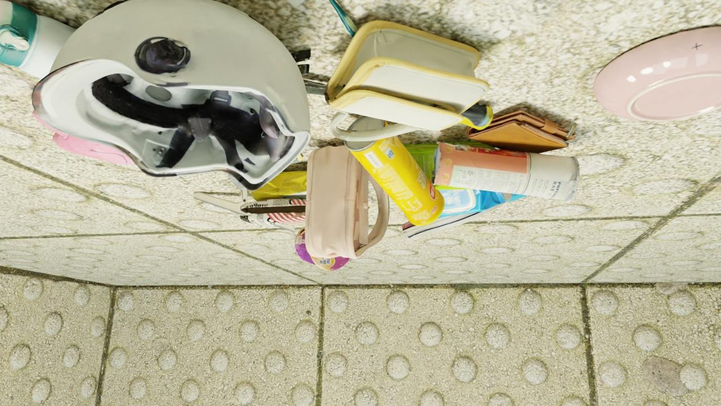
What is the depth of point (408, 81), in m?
0.584
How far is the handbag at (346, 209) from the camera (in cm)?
94.1
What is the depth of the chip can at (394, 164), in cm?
81.5
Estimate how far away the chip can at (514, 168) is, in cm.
81.0
